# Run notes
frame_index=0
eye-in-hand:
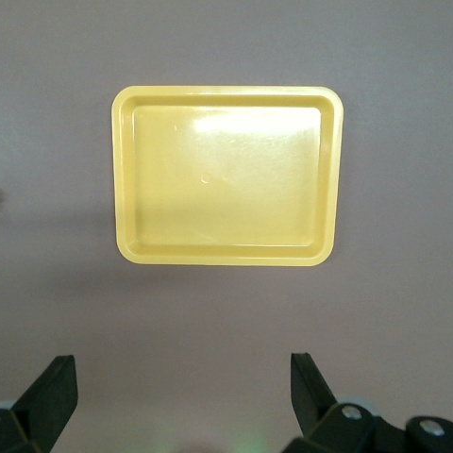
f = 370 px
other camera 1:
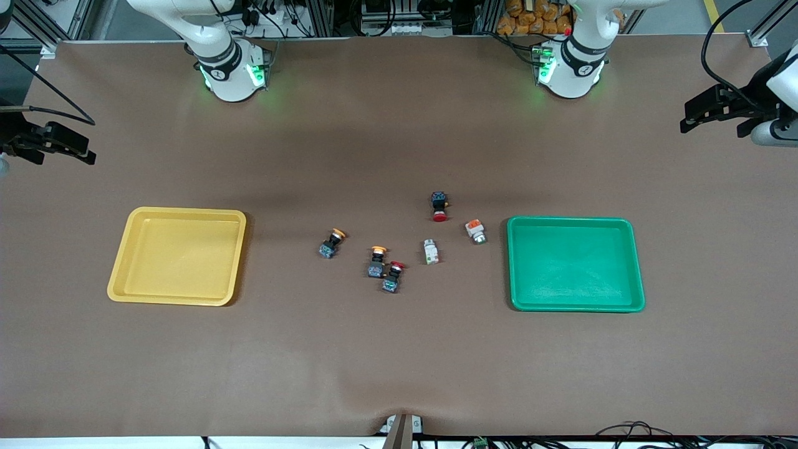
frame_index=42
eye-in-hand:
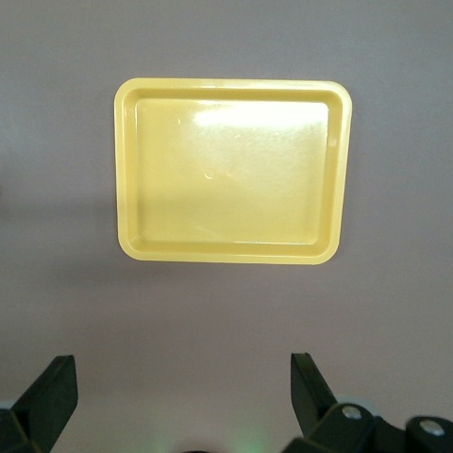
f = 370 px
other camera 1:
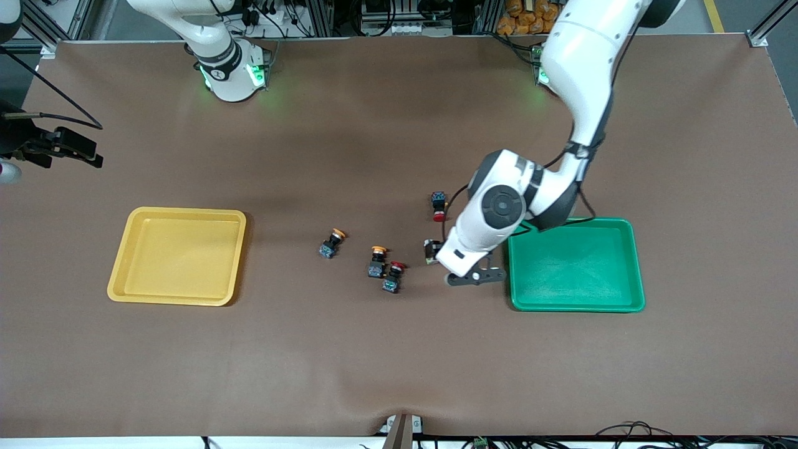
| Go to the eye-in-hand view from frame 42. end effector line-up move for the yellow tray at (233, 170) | 2 in to the right, then 4 in up |
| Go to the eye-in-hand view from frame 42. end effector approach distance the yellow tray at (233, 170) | 16 in |
